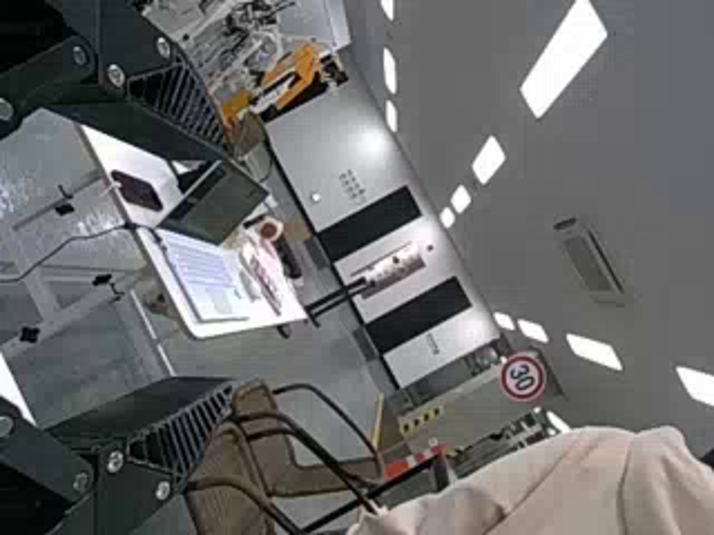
3D distance between the spot at <300, 59> and the spot at <462, 92> - 2.2 m.
distance between the spot at <503, 52> and the spot at <500, 192> - 2.0 m.
Euclidean distance the spot at <309, 130> to the spot at <333, 462> - 7.3 m.
depth at the spot at <500, 192> - 5.4 m.
sensor-to-spot at <603, 281> distance - 3.9 m.
